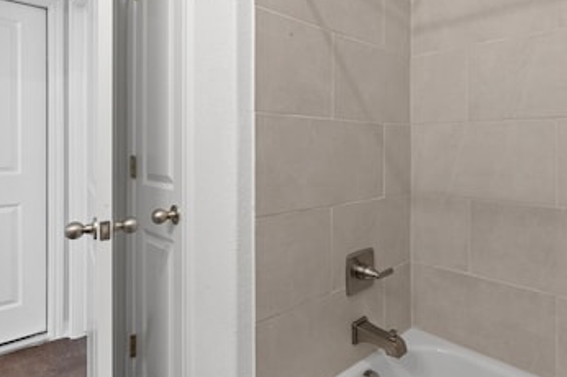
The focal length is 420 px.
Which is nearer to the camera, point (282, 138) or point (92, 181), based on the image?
point (282, 138)

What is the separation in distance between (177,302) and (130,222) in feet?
1.04

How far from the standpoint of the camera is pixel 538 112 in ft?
3.66

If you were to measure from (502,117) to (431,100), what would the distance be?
270mm

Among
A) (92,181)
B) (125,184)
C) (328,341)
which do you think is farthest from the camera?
(125,184)

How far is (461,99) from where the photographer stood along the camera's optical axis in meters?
1.31

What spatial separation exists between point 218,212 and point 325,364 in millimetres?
553

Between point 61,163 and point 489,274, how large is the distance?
2480 millimetres

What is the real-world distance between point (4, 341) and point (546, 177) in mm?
2917

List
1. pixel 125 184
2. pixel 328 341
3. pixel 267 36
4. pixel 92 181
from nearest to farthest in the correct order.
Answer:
pixel 267 36 → pixel 328 341 → pixel 92 181 → pixel 125 184

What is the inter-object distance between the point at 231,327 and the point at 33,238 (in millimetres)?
2107

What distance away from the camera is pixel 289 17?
111cm

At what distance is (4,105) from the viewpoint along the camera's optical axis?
2.63m

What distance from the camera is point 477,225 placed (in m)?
1.30

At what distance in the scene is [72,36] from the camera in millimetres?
2691

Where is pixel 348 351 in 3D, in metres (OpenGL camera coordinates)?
(0.22, -0.51, -1.33)

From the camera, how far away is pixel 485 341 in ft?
4.30

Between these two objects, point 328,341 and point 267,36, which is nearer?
point 267,36

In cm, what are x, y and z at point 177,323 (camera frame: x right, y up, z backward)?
(-32, -43, -146)

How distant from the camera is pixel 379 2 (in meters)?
1.34

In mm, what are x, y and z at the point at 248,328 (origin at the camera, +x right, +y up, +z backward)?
(-74, -349, -1110)

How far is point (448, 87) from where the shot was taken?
135 centimetres

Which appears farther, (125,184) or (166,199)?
(125,184)
